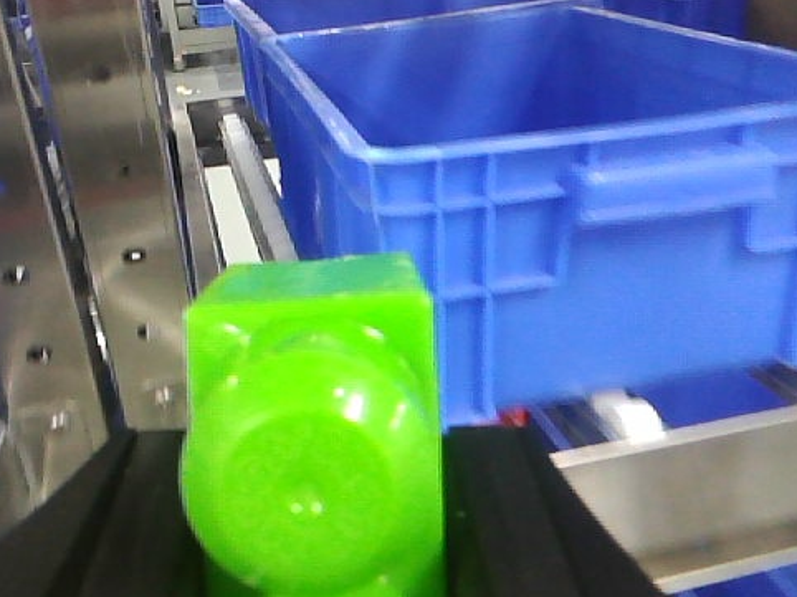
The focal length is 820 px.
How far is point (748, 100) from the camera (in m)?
0.574
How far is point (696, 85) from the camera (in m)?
0.625
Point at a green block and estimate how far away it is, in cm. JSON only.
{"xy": [310, 472], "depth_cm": 8.3}
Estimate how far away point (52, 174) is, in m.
0.400
